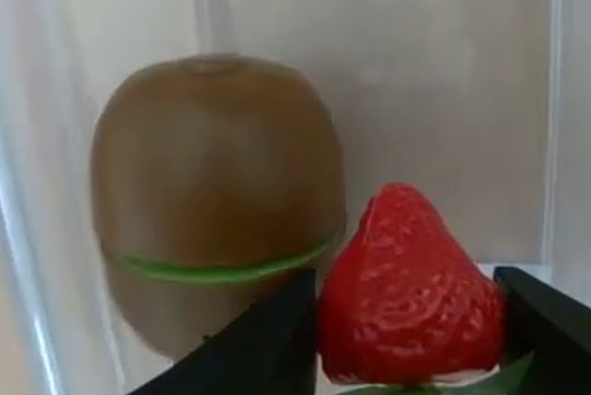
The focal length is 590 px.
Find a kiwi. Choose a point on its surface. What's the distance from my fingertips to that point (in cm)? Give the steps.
Where the fingertips would meet: pixel (405, 291), depth ≈ 10.9 cm
Kiwi: pixel (222, 186), depth ≈ 10.5 cm
Forward = object depth - fingertip depth = 10.5 - 10.9 = -0.4 cm
Right of the fingertips ≈ -3.3 cm
Down from the fingertips ≈ -1.9 cm
Distance = √(forward² + right² + down²) = √((-0.4)² + (-3.3)² + (-1.9)²) = 3.8 cm
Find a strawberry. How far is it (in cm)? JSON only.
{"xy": [409, 294], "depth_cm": 9.0}
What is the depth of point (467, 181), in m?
0.14
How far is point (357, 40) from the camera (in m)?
0.13
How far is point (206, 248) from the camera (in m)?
0.11
